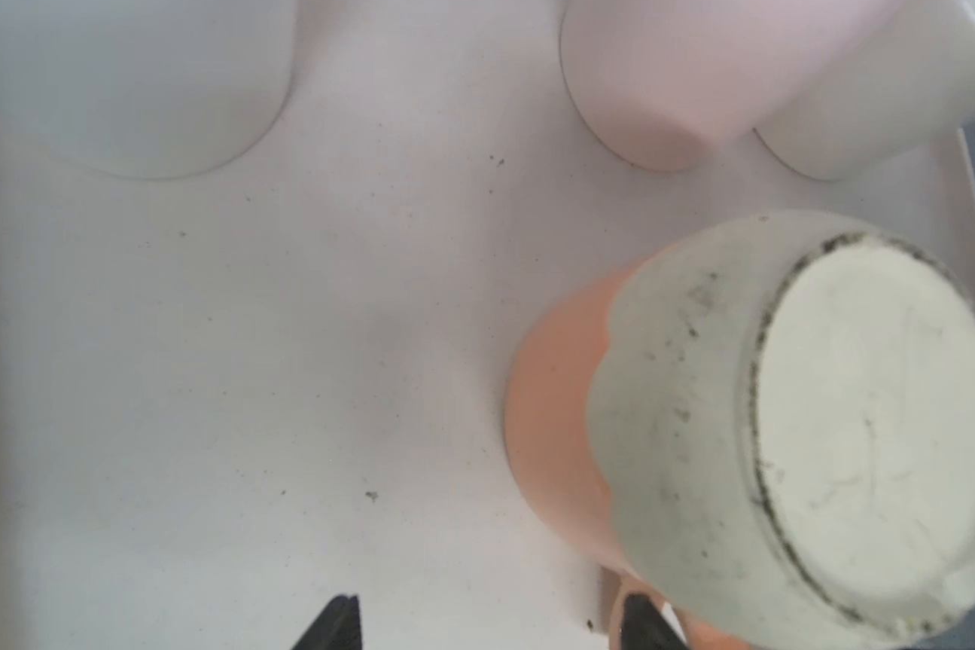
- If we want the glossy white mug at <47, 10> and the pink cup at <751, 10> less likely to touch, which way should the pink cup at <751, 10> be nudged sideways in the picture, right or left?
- Right
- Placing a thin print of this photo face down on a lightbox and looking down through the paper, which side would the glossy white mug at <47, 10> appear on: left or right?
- Right
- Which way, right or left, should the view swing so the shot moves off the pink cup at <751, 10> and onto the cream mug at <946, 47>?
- Right
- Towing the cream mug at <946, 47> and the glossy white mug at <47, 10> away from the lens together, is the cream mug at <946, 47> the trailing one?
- No
